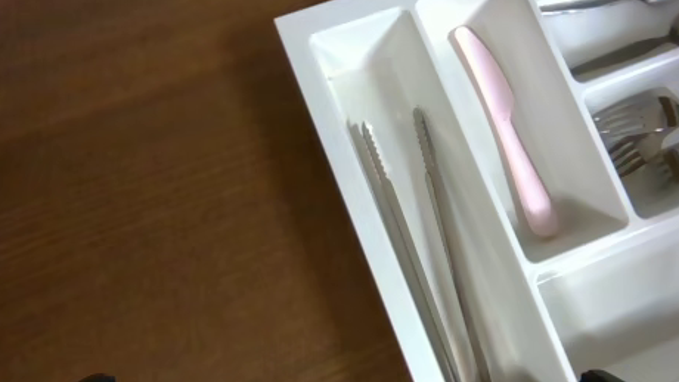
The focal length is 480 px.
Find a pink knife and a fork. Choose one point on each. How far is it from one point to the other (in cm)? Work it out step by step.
Pink knife: pixel (489, 80), depth ≈ 37.1 cm
Fork: pixel (647, 112), depth ≈ 36.5 cm
Difference in the image plane ≈ 12.3 cm
Depth difference = 37.1 - 36.5 = 0.6 cm
Straight-line distance = sqrt(difference in the image plane^2 + depth difference^2) = sqrt(12.3^2 + 0.6^2) = 12.3 cm
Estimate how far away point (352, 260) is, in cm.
35.5
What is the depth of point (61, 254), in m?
0.35
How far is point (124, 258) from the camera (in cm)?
35.0
